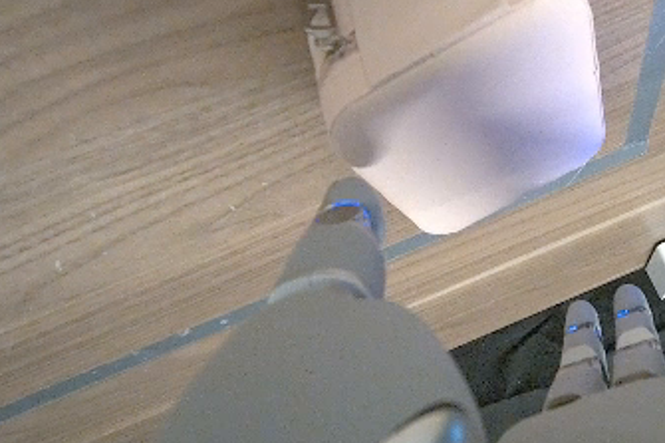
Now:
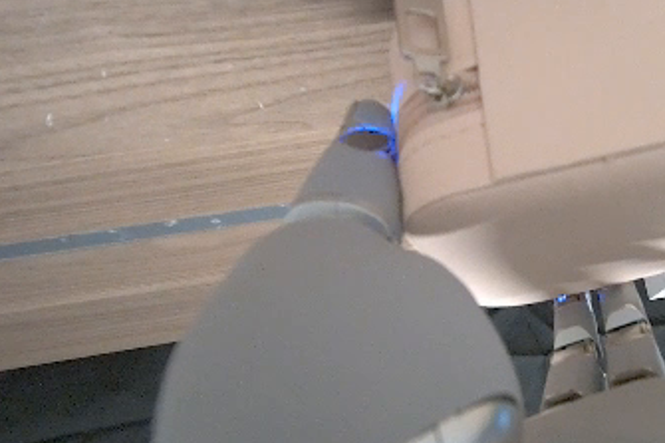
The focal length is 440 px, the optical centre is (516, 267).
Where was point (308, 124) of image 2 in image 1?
[278, 213]
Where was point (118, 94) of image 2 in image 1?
[109, 229]
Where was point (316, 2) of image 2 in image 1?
[252, 108]
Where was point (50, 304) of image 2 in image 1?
[98, 436]
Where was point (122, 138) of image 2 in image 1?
[122, 266]
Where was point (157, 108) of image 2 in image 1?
[145, 232]
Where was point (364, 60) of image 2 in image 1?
[309, 145]
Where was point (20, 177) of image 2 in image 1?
[46, 322]
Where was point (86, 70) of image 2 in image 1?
[78, 215]
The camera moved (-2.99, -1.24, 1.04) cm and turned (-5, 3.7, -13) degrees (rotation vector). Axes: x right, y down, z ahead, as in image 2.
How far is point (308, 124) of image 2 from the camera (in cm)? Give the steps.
Same point in image 1: (278, 213)
Lens distortion: small, but non-square pixels can throw off triangulation
Depth by eye ≈ 21.1 cm
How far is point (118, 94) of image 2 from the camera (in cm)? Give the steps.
Same point in image 1: (109, 229)
Lens distortion: small, but non-square pixels can throw off triangulation
Depth by eye ≈ 17.4 cm
